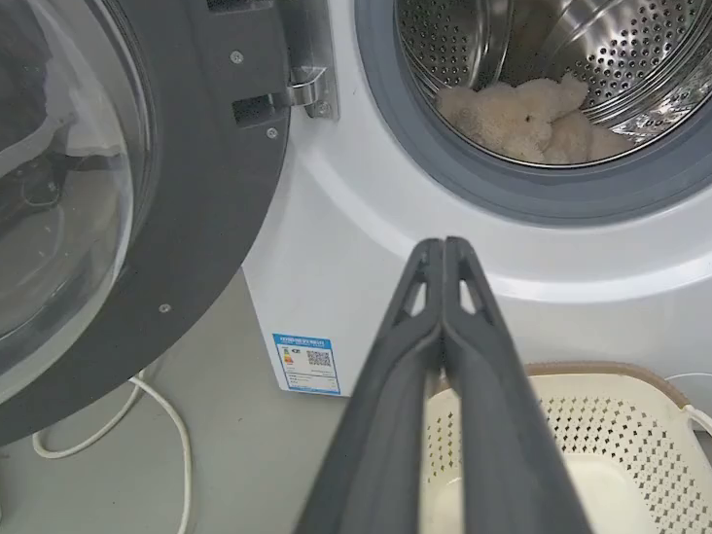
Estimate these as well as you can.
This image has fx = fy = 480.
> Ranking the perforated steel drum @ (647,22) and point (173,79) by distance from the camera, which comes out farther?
The perforated steel drum @ (647,22) is deeper.
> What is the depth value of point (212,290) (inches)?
Depth: 15.7 inches.
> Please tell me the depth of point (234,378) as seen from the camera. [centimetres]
71.9 centimetres, roughly.
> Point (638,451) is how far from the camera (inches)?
Approximately 19.6 inches.
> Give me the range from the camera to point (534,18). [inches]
I'd estimate 24.9 inches.
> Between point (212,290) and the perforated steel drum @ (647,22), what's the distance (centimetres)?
Around 68.5 centimetres, point to point.
